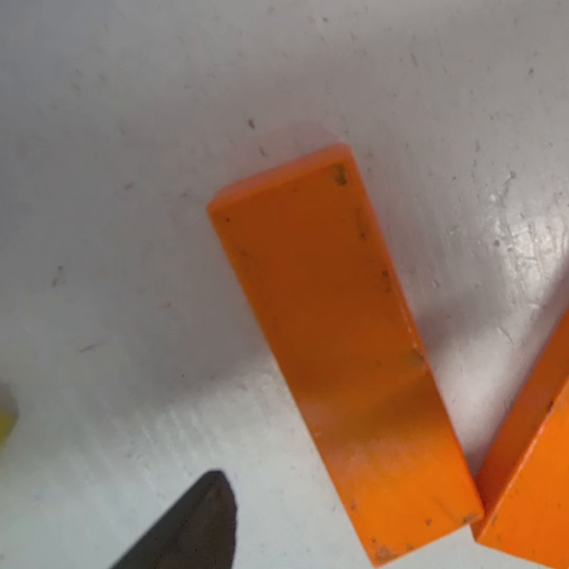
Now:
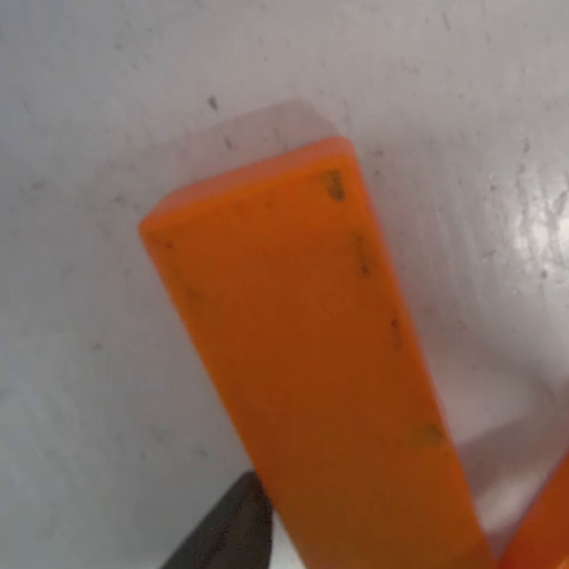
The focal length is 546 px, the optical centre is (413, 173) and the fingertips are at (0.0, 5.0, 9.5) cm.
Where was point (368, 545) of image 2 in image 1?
[370, 440]
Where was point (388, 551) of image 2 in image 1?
[384, 445]
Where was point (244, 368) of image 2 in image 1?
[278, 305]
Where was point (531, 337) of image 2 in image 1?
[490, 291]
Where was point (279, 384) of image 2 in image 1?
[303, 316]
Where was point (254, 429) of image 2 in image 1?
[284, 353]
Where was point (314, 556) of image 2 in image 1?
[329, 449]
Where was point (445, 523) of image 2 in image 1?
[426, 422]
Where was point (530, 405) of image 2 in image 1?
[492, 343]
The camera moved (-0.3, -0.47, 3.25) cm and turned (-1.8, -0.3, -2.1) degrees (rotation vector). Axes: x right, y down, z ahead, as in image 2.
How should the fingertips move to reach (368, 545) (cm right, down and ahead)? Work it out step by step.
Match in image 1: (370, 440)
Lens distortion: small
Corrected for the turn = (370, 440) rotated by (1.8, 0.3, 2.1) degrees = (364, 417)
Parallax in y = 417 − 545 = -128 px
Pixels from centre = 417 − 173 = 244 px
Depth = (focal length × move down − pixels from centre × move ahead) / parallax = (546 × (-0.47) − 244 × 3.25) / (-128) = (-256.62 − 793) / (-128) = -1049.62 / (-128) = 8.2 cm
Right of the camera ≈ -0.7 cm
Down from the camera ≈ 5.2 cm
Offset = (right, down, depth) − fingertips = (-0.7, 5.2, 8.2) − (0.0, 5.0, 9.5) = (-0.7, 0.2, -1.3) cm
If I closed now, would that point be between the fingertips? yes
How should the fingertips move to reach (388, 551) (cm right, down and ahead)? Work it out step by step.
Match in image 1: (384, 445)
Lens distortion: small
Corrected for the turn = (384, 445) rotated by (1.8, 0.3, 2.1) degrees = (378, 423)
Parallax in y = 423 − 551 = -128 px
Pixels from centre = 423 − 173 = 250 px
Depth = (focal length × move down − pixels from centre × move ahead) / parallax = (546 × (-0.47) − 250 × 3.25) / (-128) = (-256.62 − 812.5) / (-128) = -1069.12 / (-128) = 8.4 cm
Right of the camera ≈ -0.4 cm
Down from the camera ≈ 5.4 cm
Offset = (right, down, depth) − fingertips = (-0.4, 5.4, 8.4) − (0.0, 5.0, 9.5) = (-0.4, 0.4, -1.1) cm
If I closed now, would that point be between the fingertips? yes
